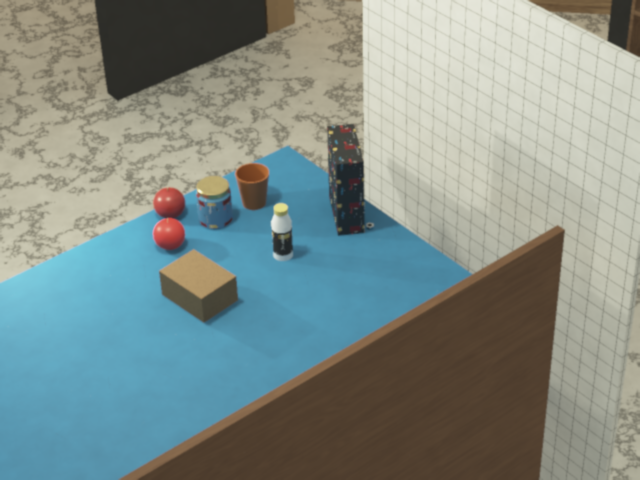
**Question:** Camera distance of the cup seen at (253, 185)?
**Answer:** approx. 3.25 m

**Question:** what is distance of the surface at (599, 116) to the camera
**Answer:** approx. 2.96 m

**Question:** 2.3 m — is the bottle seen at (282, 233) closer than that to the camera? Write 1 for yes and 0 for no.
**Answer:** 0

